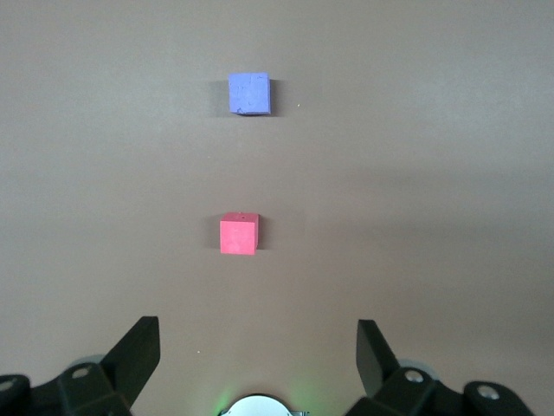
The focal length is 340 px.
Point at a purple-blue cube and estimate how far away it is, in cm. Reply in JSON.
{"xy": [248, 87], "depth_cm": 52.1}
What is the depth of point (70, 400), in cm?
9.1
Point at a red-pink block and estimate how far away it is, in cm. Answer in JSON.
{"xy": [237, 225], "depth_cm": 57.2}
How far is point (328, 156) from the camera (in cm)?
59.8
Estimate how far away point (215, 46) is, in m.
0.562
